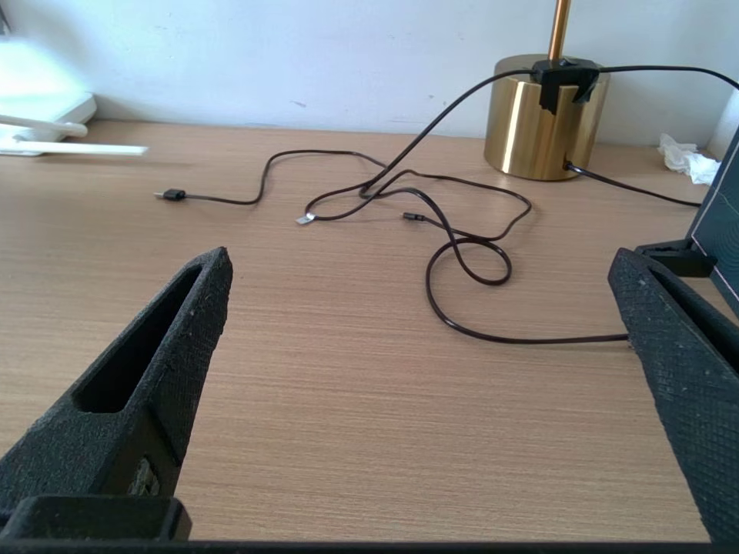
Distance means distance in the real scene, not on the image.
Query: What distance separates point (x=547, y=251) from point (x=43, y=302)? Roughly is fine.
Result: 41 cm
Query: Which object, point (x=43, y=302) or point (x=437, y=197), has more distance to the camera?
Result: point (x=437, y=197)
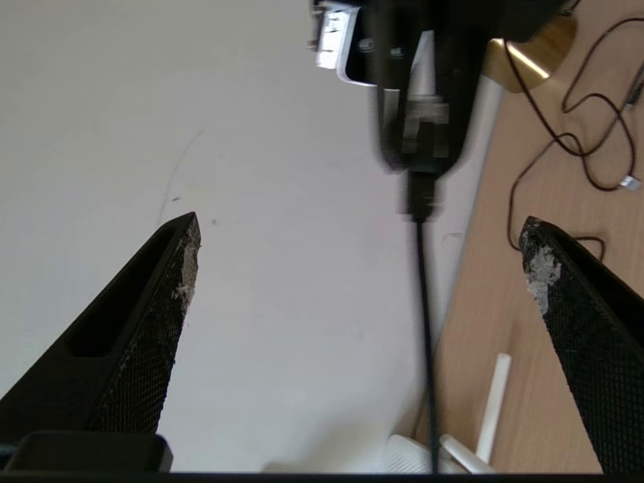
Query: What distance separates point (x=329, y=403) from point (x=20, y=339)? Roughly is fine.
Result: 32 cm
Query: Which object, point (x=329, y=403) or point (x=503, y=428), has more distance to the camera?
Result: point (x=329, y=403)
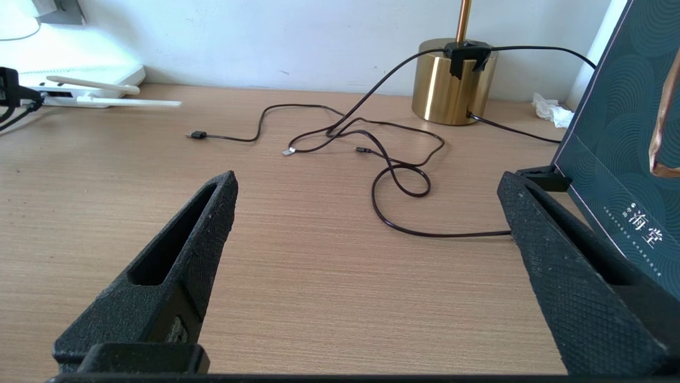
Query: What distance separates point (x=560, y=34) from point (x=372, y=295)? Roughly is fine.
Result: 54 cm
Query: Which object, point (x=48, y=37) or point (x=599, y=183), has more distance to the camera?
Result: point (x=48, y=37)
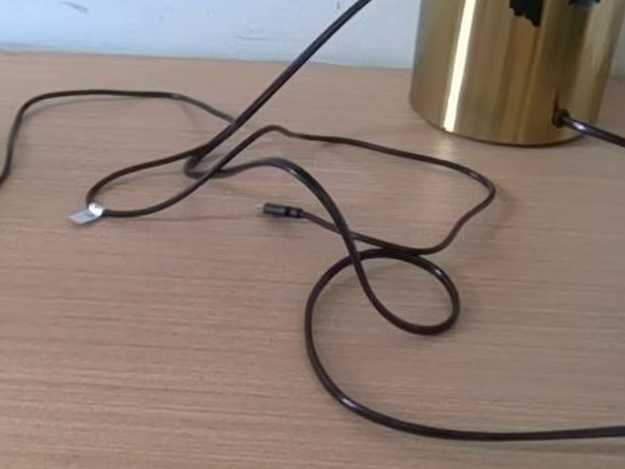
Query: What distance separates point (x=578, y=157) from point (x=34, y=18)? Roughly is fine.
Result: 37 cm
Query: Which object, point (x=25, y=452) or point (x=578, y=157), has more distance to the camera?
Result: point (x=578, y=157)
